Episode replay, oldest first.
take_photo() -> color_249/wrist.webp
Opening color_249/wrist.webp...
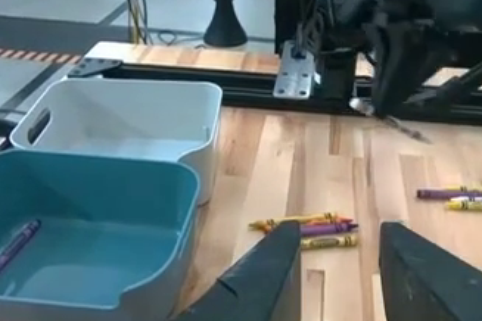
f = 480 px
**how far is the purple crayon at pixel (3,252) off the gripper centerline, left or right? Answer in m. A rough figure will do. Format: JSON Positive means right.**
{"right_m": -0.28}

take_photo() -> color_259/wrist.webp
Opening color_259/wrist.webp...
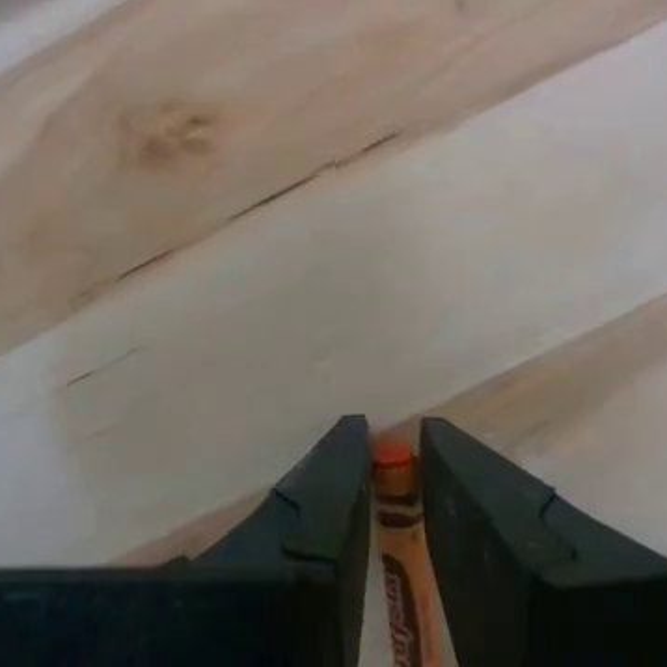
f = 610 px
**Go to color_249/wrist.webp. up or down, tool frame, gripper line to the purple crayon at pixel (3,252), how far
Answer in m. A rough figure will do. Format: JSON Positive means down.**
{"down_m": 0.17}

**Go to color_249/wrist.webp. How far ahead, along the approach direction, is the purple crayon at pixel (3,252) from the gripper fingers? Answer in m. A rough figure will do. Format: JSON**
{"estimate_m": 0.28}

